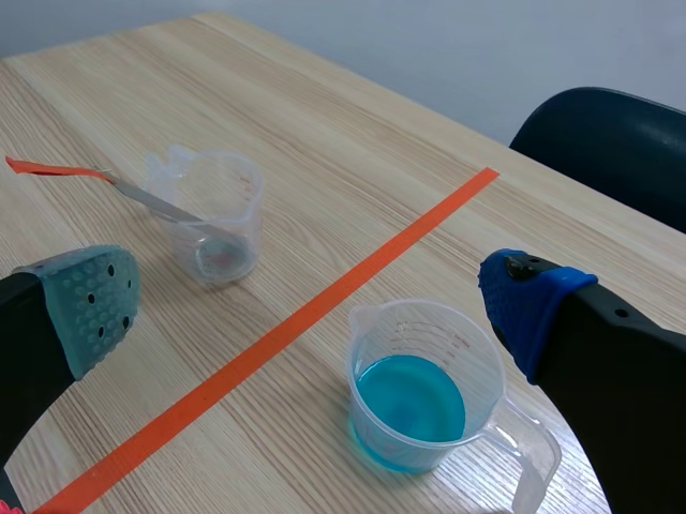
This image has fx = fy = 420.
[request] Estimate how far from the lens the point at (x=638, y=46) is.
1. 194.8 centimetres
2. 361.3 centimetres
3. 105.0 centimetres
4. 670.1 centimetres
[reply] 3.
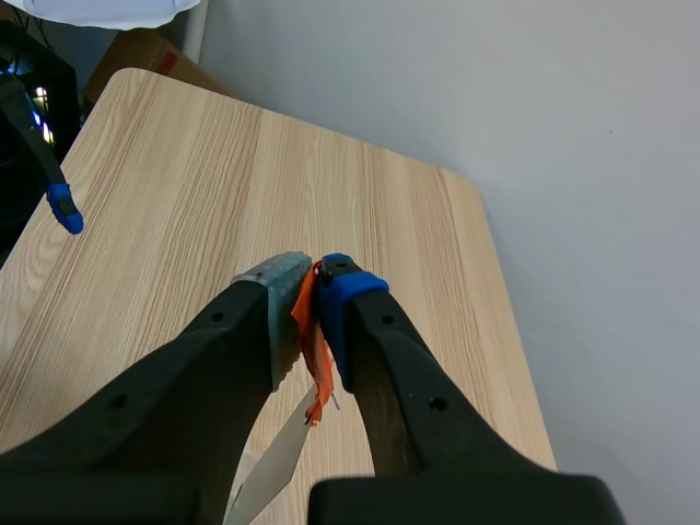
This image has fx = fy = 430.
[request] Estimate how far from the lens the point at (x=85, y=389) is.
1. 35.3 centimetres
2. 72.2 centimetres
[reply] 1.
